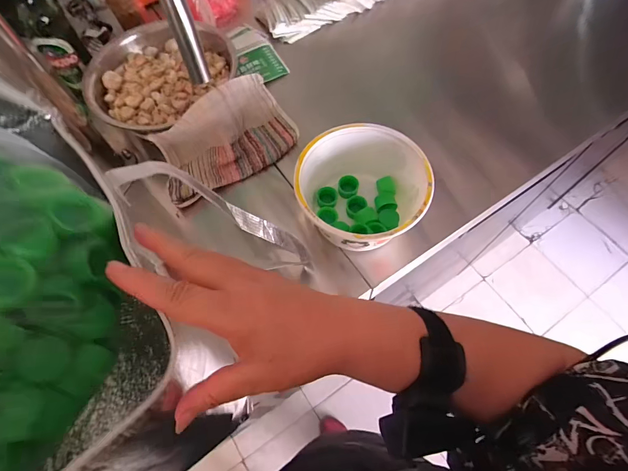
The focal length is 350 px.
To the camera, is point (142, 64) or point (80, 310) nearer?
point (80, 310)

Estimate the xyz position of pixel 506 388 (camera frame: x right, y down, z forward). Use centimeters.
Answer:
(15.0, 12.0, 27.0)

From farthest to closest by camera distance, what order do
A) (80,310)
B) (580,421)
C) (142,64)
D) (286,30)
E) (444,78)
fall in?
(444,78) → (286,30) → (142,64) → (80,310) → (580,421)

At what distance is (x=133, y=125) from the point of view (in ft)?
1.824

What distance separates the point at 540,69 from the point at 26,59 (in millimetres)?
1348

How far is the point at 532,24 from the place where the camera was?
1.136 m

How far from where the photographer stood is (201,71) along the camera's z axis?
185 mm

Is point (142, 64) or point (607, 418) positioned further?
point (142, 64)

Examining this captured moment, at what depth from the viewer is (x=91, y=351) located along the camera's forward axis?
0.818 ft

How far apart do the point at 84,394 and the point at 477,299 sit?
1596 mm

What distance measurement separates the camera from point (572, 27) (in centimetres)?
108.3

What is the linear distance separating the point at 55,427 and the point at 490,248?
1.606m

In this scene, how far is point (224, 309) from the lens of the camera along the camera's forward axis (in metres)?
0.215

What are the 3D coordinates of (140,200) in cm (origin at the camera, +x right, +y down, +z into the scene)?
(-29.9, -6.0, 59.7)

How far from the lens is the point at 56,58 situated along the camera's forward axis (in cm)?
58.5

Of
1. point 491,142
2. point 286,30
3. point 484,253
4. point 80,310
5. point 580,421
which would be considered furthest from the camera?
point 484,253

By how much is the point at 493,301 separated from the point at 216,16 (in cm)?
149.6

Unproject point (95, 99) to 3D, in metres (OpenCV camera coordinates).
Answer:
(-0.357, -0.223, 0.564)

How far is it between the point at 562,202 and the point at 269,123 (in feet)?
6.083

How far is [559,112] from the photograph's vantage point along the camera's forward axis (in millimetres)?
1097

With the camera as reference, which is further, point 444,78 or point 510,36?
point 444,78

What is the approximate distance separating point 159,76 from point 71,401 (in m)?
0.539

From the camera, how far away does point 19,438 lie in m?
0.212
